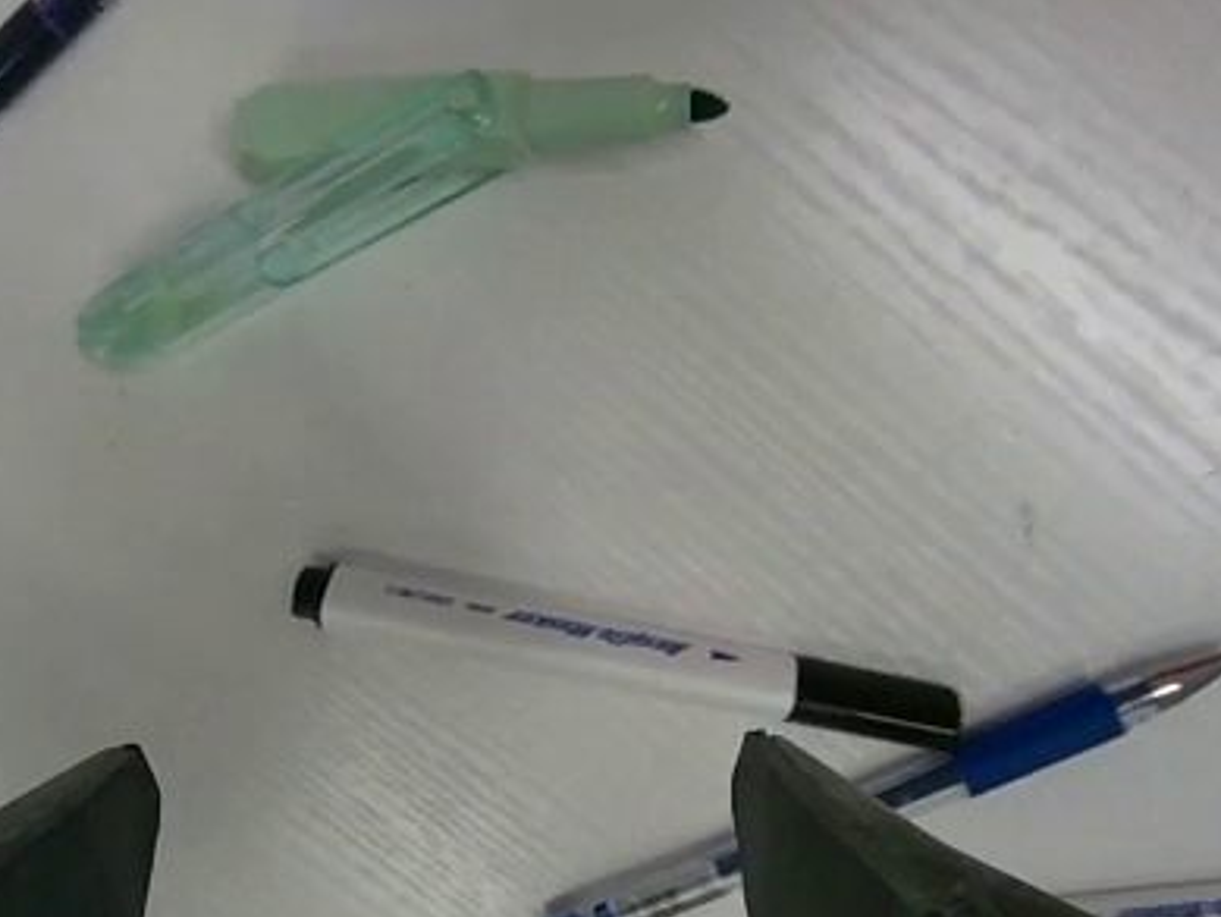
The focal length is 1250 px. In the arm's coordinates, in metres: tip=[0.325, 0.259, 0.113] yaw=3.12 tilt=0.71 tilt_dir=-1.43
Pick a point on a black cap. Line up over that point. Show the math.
Black cap: pixel (839, 698)
Going straight down, the gripper lands at: (519, 631)
Gap right in the image ~ 0.057 m
Gap up in the image ~ -0.011 m
Image right, in the arm's axes = (cos(yaw), sin(yaw)) = (cos(3.12), sin(3.12)) = (-1.000, 0.022)
Image up, in the arm's axes = (-sin(yaw), cos(yaw)) = (-0.022, -1.000)
Move = gap right * image right + gap up * image up = 0.057 * (-1.000, 0.022) + (-0.011) * (-0.022, -1.000) = (-0.057, 0.012) m
New position = tip + move = (0.325, 0.259) + (-0.057, 0.012) = (0.268, 0.271) m
Length of the move = sqrt((-0.057)**2 + 0.012**2) = 0.058 m
Lined up to begin with (within 0.02 m)? 0.058 >= 0.02, so no
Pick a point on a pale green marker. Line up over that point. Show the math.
Pale green marker: pixel (554, 117)
Going straight down, the gripper lands at: (519, 631)
Gap right in the image ~ 0.007 m
Gap up in the image ~ 0.087 m
Image right, in the arm's axes = (cos(yaw), sin(yaw)) = (cos(3.12), sin(3.12)) = (-1.000, 0.022)
Image up, in the arm's axes = (-sin(yaw), cos(yaw)) = (-0.022, -1.000)
Move = gap right * image right + gap up * image up = 0.007 * (-1.000, 0.022) + 0.087 * (-0.022, -1.000) = (-0.009, -0.087) m
New position = tip + move = (0.325, 0.259) + (-0.009, -0.087) = (0.316, 0.172) m
Length of the move = sqrt((-0.009)**2 + (-0.087)**2) = 0.087 m
Lined up to begin with (within 0.02 m)? 0.087 >= 0.02, so no
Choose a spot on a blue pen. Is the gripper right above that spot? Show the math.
Blue pen: pixel (1084, 720)
Going straight down, the gripper lands at: (519, 631)
Gap right in the image ~ 0.099 m
Gap up in the image ~ -0.014 m
Image right, in the arm's axes = (cos(yaw), sin(yaw)) = (cos(3.12), sin(3.12)) = (-1.000, 0.022)
Image up, in the arm's axes = (-sin(yaw), cos(yaw)) = (-0.022, -1.000)
Move = gap right * image right + gap up * image up = 0.099 * (-1.000, 0.022) + (-0.014) * (-0.022, -1.000) = (-0.099, 0.016) m
New position = tip + move = (0.325, 0.259) + (-0.099, 0.016) = (0.226, 0.275) m
Length of the move = sqrt((-0.099)**2 + 0.016**2) = 0.100 m
Lined up (within 0.02 m)? 0.100 >= 0.02, so no
